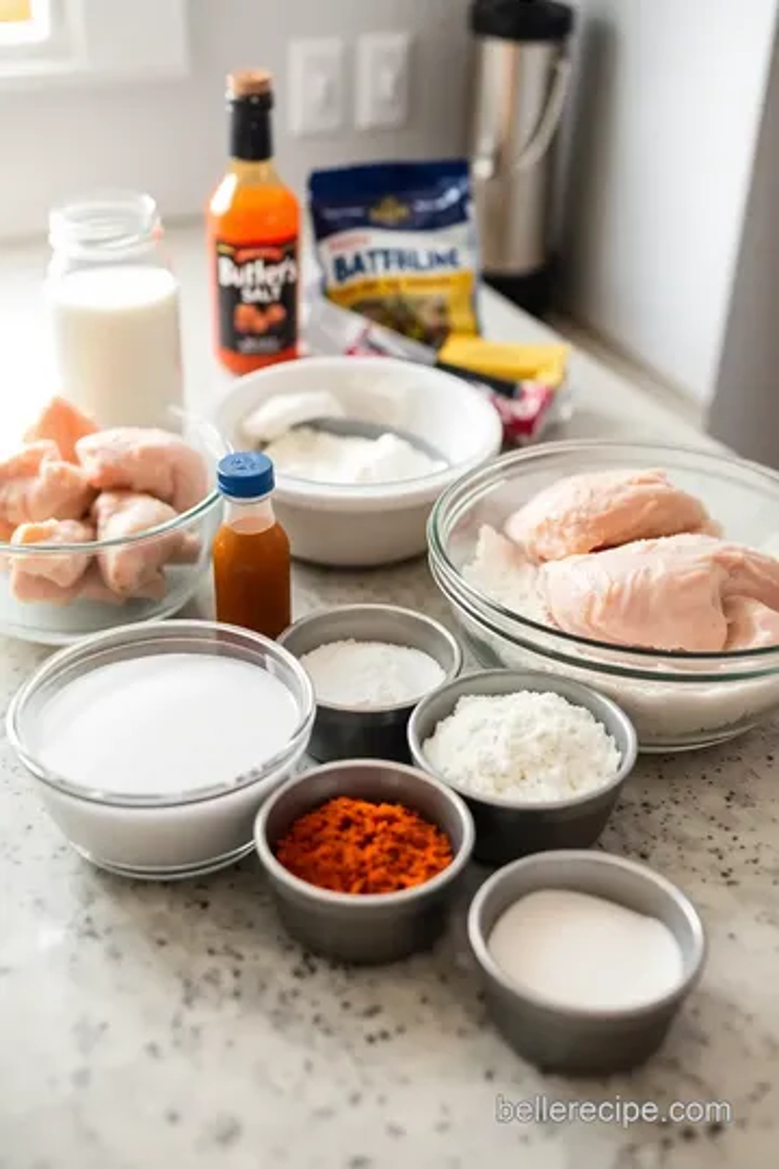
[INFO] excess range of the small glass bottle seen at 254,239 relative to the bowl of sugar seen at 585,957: 36 cm
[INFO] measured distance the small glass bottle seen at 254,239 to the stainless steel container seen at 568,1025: 55 cm
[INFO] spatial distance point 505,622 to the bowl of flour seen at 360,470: 17 cm
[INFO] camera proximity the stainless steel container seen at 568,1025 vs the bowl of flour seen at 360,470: The stainless steel container
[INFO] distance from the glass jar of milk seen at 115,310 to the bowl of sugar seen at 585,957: 45 cm
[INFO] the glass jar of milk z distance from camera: 107 cm
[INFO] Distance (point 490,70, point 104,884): 73 cm
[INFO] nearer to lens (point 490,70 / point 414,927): Point 414,927
